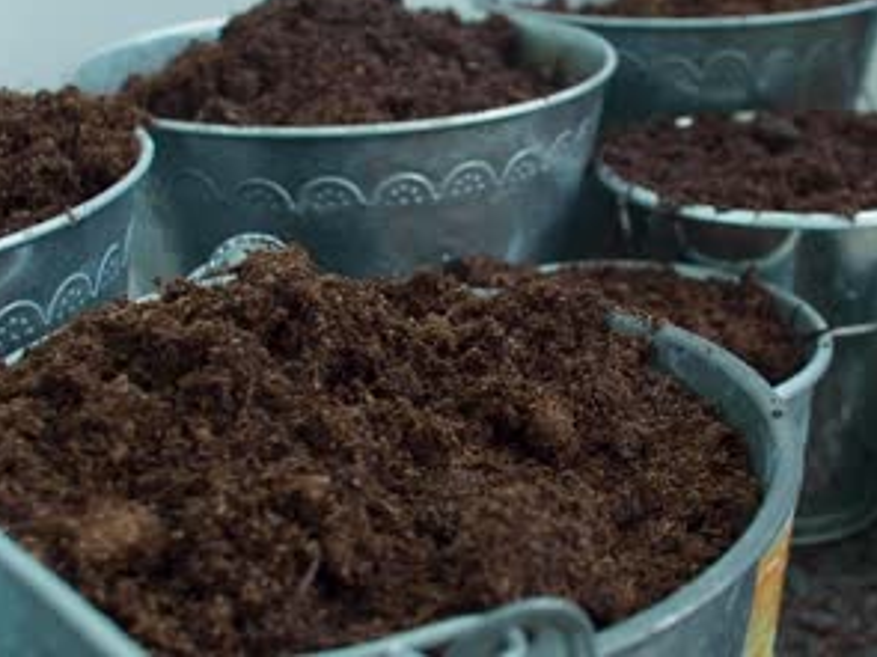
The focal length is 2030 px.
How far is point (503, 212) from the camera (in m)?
0.804
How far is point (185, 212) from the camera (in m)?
0.791
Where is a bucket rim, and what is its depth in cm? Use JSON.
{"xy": [807, 221], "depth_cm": 87.2}
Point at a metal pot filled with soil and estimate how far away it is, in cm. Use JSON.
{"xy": [364, 132], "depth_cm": 75.7}
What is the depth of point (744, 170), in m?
0.920
